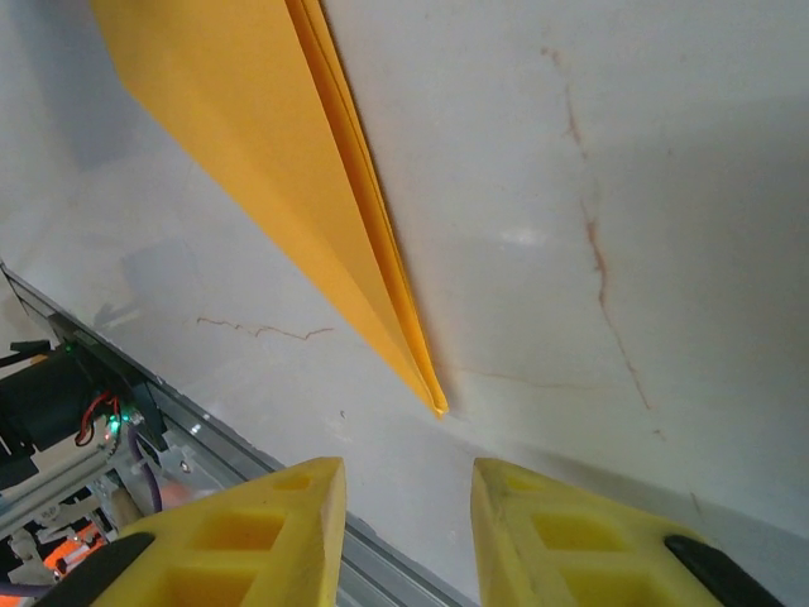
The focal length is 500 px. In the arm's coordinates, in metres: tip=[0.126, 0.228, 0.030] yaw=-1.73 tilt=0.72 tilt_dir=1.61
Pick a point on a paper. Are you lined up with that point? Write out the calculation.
Paper: at (240, 76)
Going straight down, the gripper lands at: (477, 414)
Gap right in the image ~ -0.067 m
Gap up in the image ~ 0.060 m
Image right, in the arm's axes = (cos(yaw), sin(yaw)) = (cos(-1.73), sin(-1.73)) = (-0.159, -0.987)
Image up, in the arm's axes = (-sin(yaw), cos(yaw)) = (0.987, -0.159)
Move = gap right * image right + gap up * image up = -0.067 * (-0.159, -0.987) + 0.060 * (0.987, -0.159) = (0.070, 0.057) m
Target = tip + move = (0.126, 0.228) + (0.070, 0.057) = (0.196, 0.285) m
Distance to move = sqrt(0.070**2 + 0.057**2) = 0.090 m
Lined up (within 0.02 m)? 0.090 >= 0.02, so no
